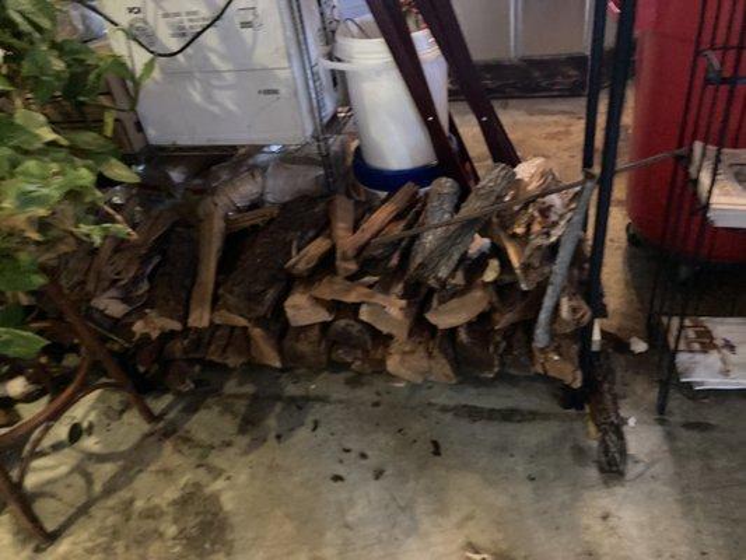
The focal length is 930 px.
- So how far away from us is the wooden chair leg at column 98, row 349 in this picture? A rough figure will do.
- 82 in
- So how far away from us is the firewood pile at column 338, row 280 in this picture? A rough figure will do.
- 81 in
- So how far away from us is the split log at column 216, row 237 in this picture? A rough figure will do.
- 87 in
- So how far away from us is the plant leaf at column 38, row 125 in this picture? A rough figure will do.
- 67 in
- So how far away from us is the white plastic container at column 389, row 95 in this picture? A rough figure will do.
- 87 in
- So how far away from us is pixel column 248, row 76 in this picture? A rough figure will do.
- 86 in
